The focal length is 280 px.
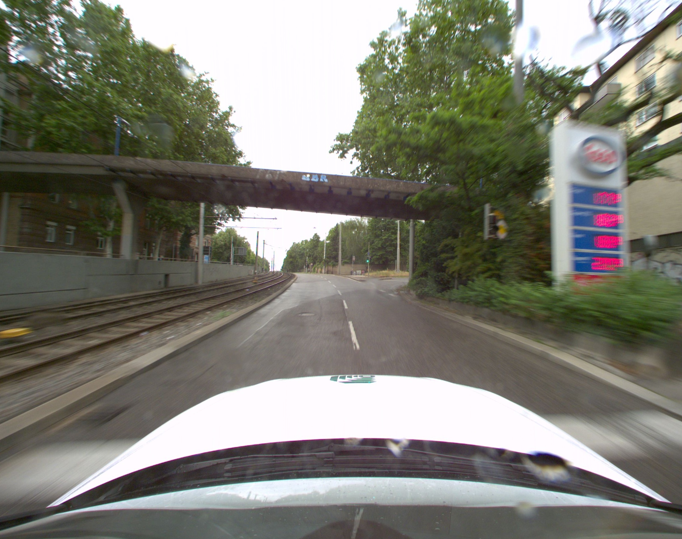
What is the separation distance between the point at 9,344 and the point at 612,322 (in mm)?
12312

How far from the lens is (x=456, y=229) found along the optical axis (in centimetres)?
1190

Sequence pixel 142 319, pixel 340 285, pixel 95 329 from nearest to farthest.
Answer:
pixel 95 329, pixel 142 319, pixel 340 285

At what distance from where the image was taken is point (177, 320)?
9.15m

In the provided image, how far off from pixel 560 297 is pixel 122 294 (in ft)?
62.5

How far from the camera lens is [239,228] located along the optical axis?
79.7 ft

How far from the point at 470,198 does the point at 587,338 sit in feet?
21.3

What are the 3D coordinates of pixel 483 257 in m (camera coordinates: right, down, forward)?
(4.64, -0.37, 8.79)

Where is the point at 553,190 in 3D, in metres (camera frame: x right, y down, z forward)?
(4.95, -1.81, 6.24)

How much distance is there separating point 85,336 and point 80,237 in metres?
31.4

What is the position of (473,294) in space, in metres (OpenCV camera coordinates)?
(4.32, 0.82, 8.84)

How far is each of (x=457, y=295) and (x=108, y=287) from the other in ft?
54.7

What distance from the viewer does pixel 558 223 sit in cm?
614

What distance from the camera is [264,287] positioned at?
2379 cm

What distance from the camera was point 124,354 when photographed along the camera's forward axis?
5909 millimetres

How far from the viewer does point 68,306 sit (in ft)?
37.5

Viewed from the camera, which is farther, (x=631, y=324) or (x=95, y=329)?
(x=95, y=329)

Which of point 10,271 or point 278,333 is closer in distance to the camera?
point 278,333

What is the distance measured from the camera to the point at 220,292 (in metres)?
18.7

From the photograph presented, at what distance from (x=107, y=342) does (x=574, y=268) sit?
1119cm

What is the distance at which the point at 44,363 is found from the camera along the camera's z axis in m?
5.61

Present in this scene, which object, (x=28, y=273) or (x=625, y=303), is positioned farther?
(x=28, y=273)

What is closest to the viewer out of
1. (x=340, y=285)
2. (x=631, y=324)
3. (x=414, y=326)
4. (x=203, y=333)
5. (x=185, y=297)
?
(x=631, y=324)
